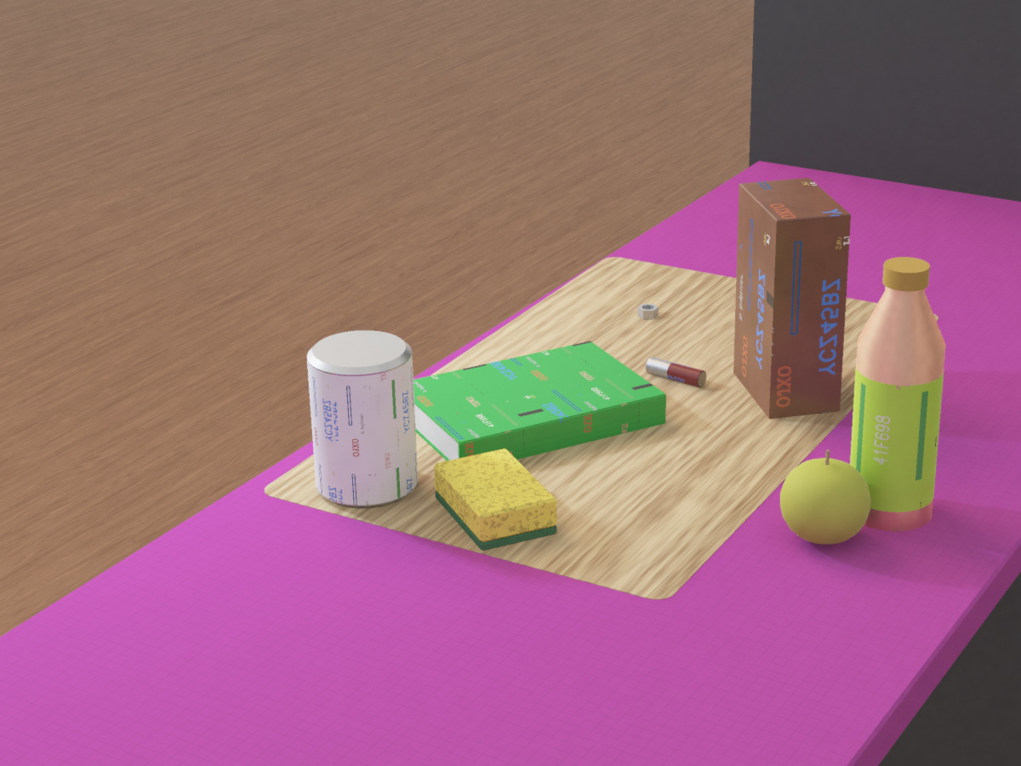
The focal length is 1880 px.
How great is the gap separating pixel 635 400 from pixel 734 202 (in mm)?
554

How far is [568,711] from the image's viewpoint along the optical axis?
3.634ft

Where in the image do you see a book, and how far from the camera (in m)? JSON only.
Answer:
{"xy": [534, 403], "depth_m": 1.440}

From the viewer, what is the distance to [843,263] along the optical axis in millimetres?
1422

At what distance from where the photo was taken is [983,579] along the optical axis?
123.6cm

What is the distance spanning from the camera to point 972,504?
4.367 ft

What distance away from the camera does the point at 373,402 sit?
4.287 ft

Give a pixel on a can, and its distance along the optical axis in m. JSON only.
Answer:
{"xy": [362, 418], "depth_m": 1.310}

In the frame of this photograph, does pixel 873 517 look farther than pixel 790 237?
No

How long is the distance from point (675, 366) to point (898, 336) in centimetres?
30.8

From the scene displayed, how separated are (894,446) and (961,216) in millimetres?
676

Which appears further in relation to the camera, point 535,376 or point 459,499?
point 535,376

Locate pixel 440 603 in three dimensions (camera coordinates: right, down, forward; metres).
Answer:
(-0.046, 0.143, 1.222)

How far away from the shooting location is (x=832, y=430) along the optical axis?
1445 millimetres

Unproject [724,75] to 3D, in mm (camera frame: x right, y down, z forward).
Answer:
(598, -859, 5264)

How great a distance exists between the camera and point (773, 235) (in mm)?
1406

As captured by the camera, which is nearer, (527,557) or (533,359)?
(527,557)

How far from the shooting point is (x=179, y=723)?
1105 millimetres

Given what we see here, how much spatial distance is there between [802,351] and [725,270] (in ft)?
1.077
